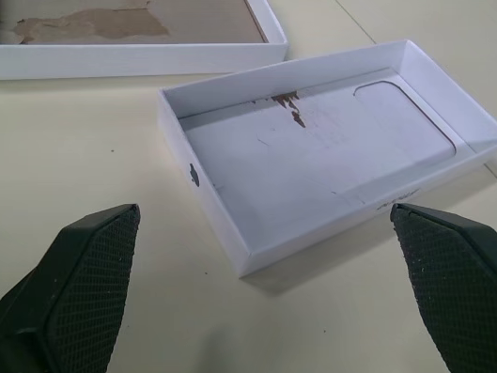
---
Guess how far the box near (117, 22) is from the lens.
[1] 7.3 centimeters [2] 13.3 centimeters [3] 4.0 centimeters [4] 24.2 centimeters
4
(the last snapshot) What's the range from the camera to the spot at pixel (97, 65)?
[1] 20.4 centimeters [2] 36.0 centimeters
1
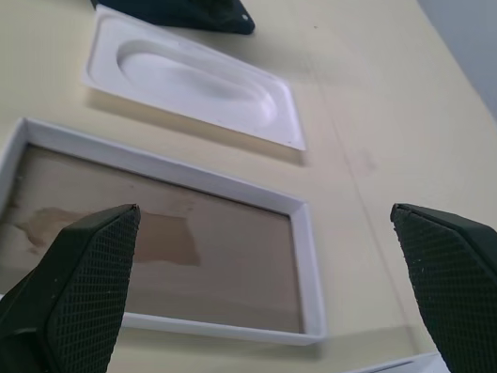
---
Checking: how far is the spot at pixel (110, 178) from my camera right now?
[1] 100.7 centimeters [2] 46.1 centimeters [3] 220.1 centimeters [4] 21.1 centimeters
4
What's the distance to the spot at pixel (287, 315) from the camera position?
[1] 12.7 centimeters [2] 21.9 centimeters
2
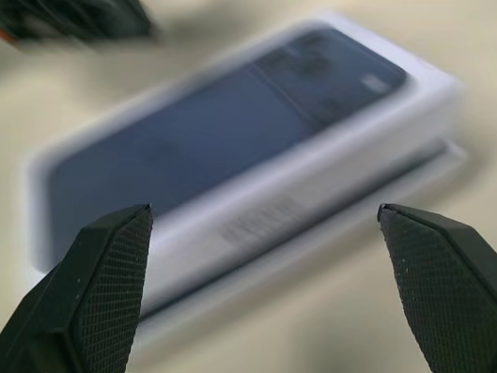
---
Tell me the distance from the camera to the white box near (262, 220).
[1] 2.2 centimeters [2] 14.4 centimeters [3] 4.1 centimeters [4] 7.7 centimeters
2
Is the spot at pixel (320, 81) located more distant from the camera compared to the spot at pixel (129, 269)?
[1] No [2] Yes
2
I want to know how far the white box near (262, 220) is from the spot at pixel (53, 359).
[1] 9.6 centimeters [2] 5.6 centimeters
1
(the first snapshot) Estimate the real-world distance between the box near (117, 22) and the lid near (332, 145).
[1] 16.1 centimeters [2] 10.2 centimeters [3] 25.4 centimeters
1
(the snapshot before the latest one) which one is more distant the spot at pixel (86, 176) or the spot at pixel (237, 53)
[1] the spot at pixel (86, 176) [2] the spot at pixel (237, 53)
2
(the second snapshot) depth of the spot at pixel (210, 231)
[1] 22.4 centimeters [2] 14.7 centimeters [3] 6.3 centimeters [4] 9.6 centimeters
1
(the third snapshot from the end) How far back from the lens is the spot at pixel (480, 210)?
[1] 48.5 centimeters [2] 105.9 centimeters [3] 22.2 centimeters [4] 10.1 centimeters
3
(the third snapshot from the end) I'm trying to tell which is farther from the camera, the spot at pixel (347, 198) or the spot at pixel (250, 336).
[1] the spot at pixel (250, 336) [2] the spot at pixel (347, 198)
2
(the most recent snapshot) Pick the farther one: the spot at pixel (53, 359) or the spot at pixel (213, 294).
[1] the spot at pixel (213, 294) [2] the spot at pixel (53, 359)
1
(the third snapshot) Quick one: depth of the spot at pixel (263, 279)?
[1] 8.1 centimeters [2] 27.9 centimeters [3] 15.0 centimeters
3
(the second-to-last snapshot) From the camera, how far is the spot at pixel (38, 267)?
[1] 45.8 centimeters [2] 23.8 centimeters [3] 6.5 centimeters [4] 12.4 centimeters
3
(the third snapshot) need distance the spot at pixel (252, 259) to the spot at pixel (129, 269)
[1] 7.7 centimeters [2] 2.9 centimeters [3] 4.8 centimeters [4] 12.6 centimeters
1
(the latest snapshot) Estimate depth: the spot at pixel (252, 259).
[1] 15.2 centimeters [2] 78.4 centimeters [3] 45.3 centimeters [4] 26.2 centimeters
1
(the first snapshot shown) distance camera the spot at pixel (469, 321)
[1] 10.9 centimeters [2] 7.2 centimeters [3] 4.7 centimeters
2
